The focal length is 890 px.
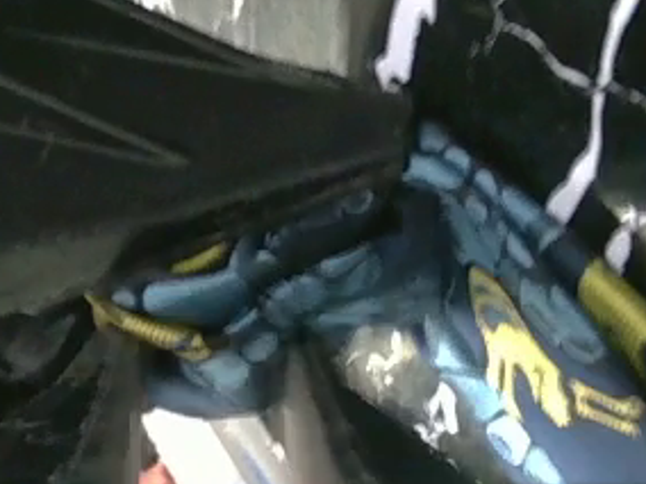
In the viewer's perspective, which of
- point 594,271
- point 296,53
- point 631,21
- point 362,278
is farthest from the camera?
point 296,53

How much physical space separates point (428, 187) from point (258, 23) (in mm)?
62

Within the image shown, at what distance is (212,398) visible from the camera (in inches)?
5.48

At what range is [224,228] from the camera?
0.430 feet

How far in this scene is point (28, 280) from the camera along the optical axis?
0.121 metres

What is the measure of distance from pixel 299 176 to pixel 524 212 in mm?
32

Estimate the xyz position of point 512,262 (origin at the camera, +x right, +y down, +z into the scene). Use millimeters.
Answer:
(26, 3, 129)

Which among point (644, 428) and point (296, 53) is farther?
point (296, 53)

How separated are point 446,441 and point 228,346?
85 mm

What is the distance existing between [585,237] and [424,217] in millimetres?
28

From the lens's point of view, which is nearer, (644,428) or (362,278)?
(644,428)

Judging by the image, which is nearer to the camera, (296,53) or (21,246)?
(21,246)

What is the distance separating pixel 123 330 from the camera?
13.3 centimetres

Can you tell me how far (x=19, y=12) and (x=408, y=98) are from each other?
6.7cm

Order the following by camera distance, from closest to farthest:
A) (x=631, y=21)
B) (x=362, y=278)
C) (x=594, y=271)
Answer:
(x=631, y=21) → (x=594, y=271) → (x=362, y=278)

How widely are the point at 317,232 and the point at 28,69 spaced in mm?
54

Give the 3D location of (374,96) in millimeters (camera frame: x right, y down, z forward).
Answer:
(8, -23, 141)

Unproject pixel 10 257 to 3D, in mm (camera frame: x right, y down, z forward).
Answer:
(-42, 2, 117)

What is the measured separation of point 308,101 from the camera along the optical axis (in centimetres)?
14.0

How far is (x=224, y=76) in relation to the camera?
5.61 inches

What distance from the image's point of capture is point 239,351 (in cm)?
13.6

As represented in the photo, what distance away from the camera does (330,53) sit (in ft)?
0.524

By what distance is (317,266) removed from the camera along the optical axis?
5.49 inches
